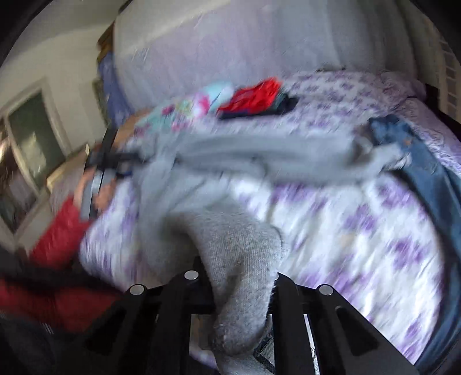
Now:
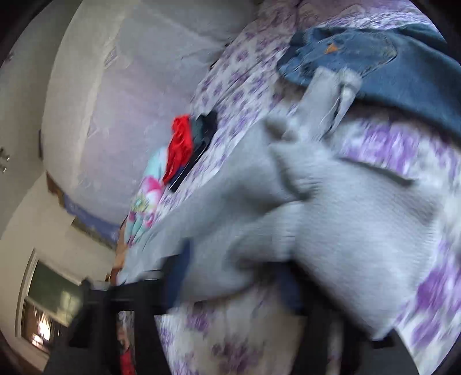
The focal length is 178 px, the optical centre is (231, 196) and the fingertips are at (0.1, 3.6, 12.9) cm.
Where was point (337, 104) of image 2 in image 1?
[393, 164]
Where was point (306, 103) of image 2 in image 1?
[379, 151]
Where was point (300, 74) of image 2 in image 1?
[383, 136]
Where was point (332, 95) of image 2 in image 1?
[394, 158]
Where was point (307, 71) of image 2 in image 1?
[387, 139]
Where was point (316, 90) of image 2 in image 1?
[388, 150]
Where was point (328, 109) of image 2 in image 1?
[390, 164]
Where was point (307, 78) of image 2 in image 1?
[385, 141]
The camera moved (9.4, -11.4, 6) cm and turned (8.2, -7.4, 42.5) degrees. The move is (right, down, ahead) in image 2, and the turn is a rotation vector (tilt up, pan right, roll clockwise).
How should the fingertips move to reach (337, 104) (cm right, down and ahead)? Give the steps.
In image 1: (393, 164)
Lens distortion: too large to triangulate
Estimated depth ≈ 11.1 cm
Right of the camera ≈ 8.7 cm
Down from the camera ≈ -7.5 cm
From the fingertips = (right, down, depth) − fingertips = (8.7, -7.5, 11.1) − (0.1, 3.6, 12.9) = (8.6, -11.1, -1.8) cm
Between the fingers? no
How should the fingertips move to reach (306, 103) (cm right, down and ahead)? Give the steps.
In image 1: (379, 151)
Lens distortion: too large to triangulate
Estimated depth ≈ 12.7 cm
Right of the camera ≈ 6.4 cm
Down from the camera ≈ -8.0 cm
From the fingertips = (right, down, depth) − fingertips = (6.4, -8.0, 12.7) − (0.1, 3.6, 12.9) = (6.3, -11.6, -0.2) cm
Between the fingers? no
